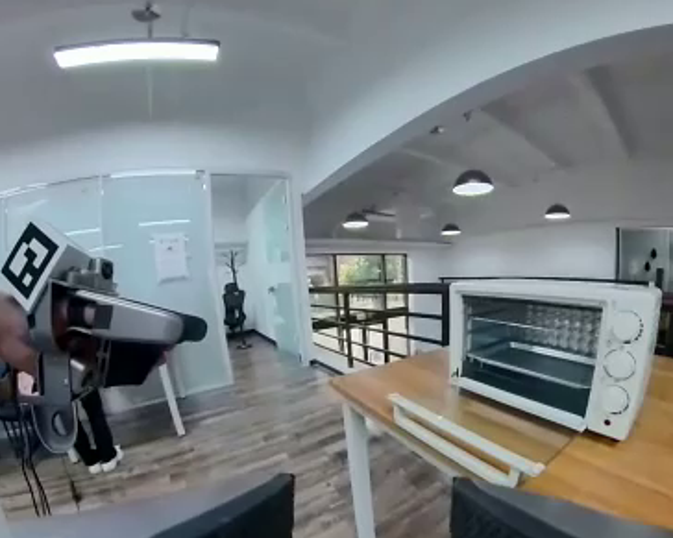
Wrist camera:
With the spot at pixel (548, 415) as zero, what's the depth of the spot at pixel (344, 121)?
~2.47m
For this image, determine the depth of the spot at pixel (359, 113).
~2.62m
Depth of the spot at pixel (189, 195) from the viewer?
~3.12m
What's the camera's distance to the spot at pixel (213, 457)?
~1.56m
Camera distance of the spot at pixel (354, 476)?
~0.76m
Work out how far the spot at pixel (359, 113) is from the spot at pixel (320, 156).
~0.85m
